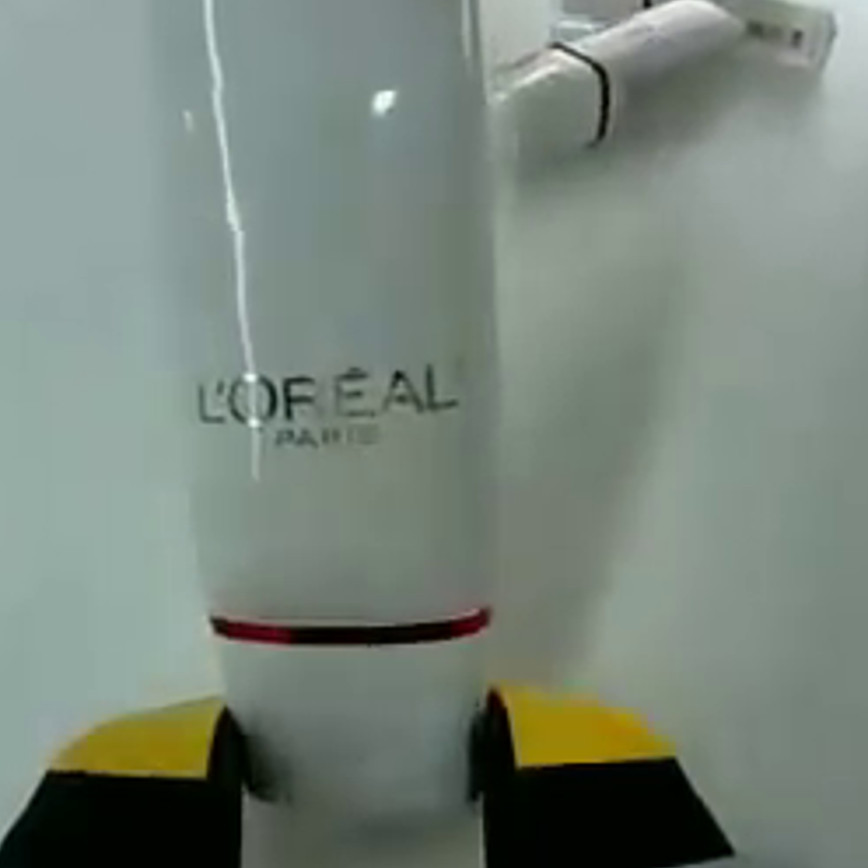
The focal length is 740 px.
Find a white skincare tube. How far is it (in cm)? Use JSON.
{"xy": [323, 96], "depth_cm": 8.4}
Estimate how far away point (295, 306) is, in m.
0.088
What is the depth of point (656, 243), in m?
0.193
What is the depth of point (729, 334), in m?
0.169
